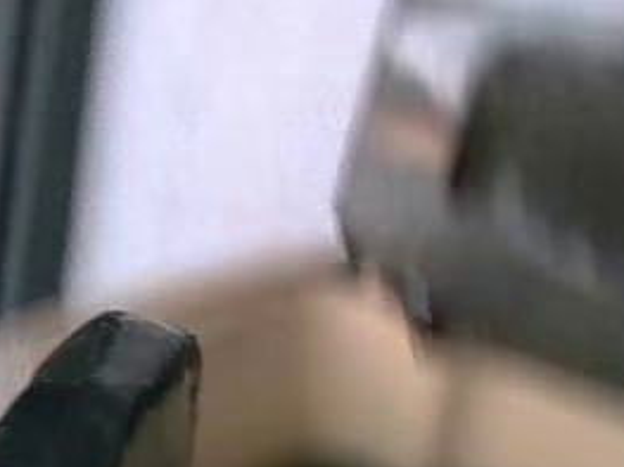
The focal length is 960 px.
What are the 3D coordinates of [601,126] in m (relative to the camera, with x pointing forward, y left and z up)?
(0.434, -0.131, 0.048)

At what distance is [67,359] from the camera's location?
3.18 inches

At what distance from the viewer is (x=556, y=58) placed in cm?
44.5

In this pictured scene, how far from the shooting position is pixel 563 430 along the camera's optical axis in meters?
0.434

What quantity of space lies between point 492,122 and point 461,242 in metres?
0.060

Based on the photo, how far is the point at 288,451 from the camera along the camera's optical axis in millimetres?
495

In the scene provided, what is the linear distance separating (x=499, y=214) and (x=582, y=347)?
0.074 m

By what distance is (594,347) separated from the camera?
16.88 inches

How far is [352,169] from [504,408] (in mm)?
142

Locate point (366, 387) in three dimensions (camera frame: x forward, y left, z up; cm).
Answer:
(48.4, -2.8, -7.8)

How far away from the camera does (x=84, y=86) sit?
79.8 centimetres

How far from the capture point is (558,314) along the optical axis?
439mm

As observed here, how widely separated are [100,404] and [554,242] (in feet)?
1.287

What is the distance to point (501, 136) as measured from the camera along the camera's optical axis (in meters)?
0.458

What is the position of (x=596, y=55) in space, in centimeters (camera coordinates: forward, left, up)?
(43.5, -12.9, 8.0)

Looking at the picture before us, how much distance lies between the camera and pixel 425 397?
0.471m
